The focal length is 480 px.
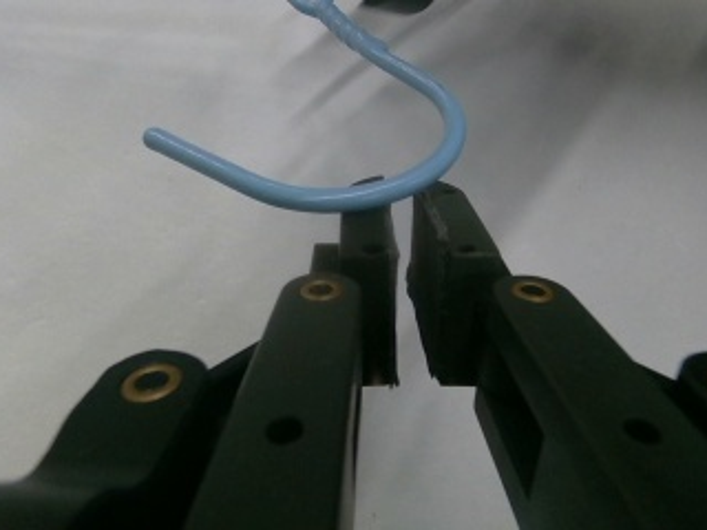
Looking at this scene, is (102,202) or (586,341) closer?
(586,341)

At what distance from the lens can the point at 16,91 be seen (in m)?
0.161

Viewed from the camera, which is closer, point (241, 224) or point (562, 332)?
point (562, 332)

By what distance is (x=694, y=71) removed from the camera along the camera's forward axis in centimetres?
21.5

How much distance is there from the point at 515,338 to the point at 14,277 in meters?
0.139

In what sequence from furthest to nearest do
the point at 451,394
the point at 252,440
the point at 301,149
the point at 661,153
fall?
the point at 661,153, the point at 301,149, the point at 451,394, the point at 252,440

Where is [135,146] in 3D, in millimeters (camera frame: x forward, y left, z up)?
(160, 71, 39)

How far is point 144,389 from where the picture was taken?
2.54 inches

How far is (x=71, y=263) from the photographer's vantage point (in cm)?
14.3

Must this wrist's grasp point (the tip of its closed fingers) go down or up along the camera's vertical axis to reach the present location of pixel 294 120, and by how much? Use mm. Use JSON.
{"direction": "up", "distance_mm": 47}

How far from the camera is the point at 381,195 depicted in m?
0.105

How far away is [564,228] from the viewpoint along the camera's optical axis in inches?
6.82

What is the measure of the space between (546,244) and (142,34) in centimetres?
16.5

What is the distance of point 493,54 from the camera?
199mm

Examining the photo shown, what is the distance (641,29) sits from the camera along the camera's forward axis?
0.720ft

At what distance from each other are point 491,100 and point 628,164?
0.061 metres

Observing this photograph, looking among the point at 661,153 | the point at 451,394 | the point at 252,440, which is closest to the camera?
the point at 252,440

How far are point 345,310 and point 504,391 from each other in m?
0.030

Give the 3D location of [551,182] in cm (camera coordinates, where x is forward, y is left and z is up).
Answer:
(18.0, -7.5, 3.2)

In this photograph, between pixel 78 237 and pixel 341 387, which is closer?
pixel 341 387

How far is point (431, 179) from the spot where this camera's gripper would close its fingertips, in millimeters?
20

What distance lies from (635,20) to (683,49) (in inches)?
1.04

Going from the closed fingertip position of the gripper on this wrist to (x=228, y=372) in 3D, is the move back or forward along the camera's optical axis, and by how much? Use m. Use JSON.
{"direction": "back", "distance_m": 0.034}

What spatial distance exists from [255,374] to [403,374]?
8.9cm

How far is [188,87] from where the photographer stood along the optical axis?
0.171m

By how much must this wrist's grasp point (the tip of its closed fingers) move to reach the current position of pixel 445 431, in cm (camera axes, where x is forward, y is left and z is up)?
(3.3, -1.8, -5.4)

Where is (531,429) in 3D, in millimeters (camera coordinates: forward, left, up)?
(71, -27, -25)
